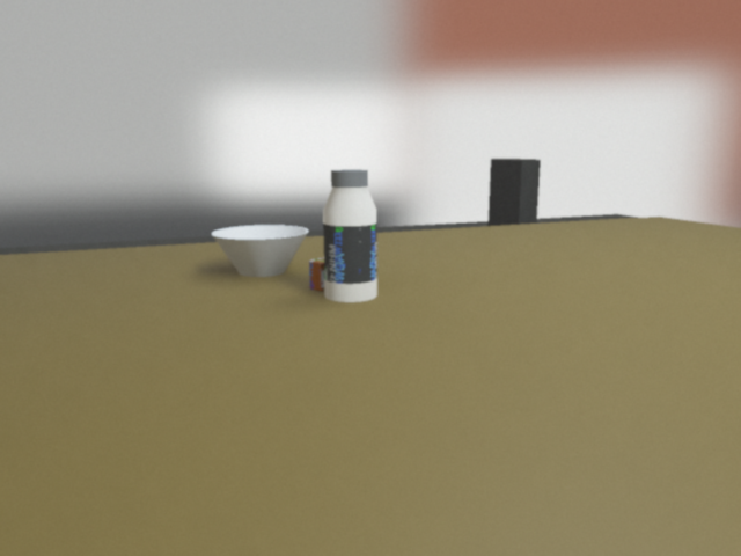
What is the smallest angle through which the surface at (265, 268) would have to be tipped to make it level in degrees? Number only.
58
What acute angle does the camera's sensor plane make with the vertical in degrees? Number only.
13
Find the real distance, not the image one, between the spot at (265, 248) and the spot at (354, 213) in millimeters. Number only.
121
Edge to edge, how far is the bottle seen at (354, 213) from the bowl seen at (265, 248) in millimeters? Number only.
63
